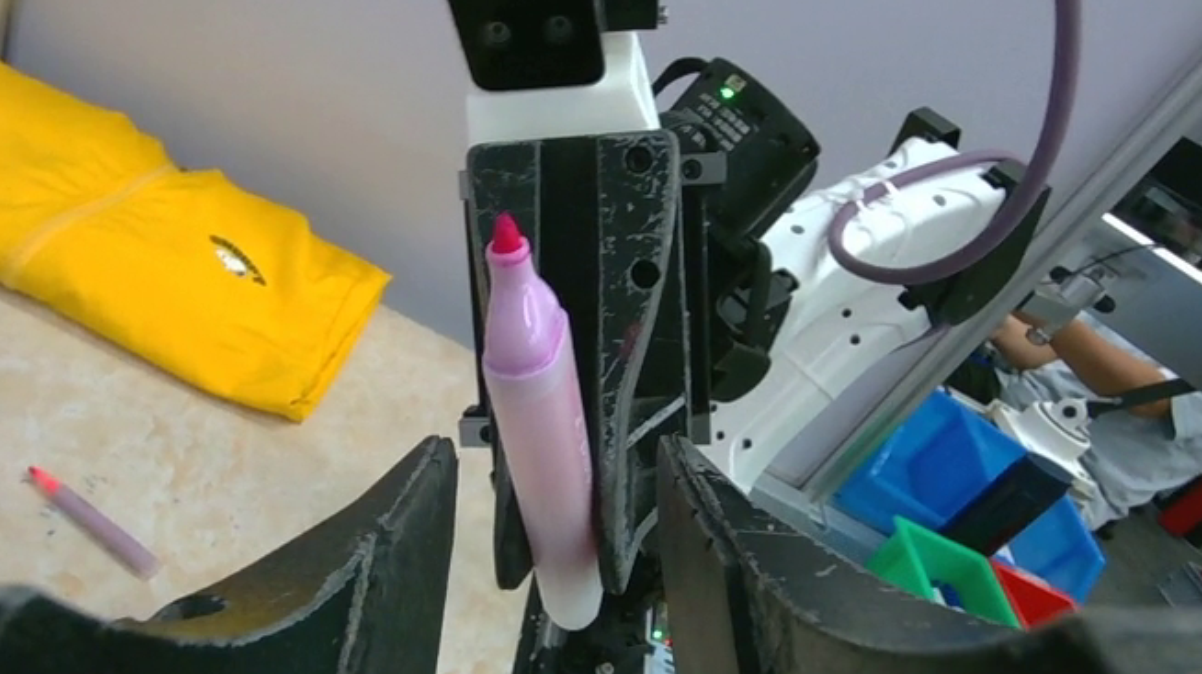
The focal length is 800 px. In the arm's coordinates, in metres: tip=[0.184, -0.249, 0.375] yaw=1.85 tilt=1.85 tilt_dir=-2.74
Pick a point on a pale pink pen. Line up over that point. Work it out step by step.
Pale pink pen: at (103, 531)
Where the gripper would land: (553, 452)
Offset right in the image ≈ -0.143 m
Offset up in the image ≈ 0.232 m, ignoring height (the point only appears below the landing spot because of the viewpoint)
Image right, in the arm's axes = (cos(yaw), sin(yaw)) = (cos(1.85), sin(1.85)) = (-0.276, 0.961)
Image up, in the arm's axes = (-sin(yaw), cos(yaw)) = (-0.961, -0.276)
Move = offset right · image right + offset up · image up = -0.143 · (-0.276, 0.961) + 0.232 · (-0.961, -0.276) = (-0.183, -0.201) m
Target = tip + move = (0.184, -0.249) + (-0.183, -0.201) = (0.001, -0.450) m
Length of the move = √((-0.183)² + (-0.201)²) = 0.272 m
Lined up before moving (within 0.02 m)? 0.272 ≥ 0.02, so no
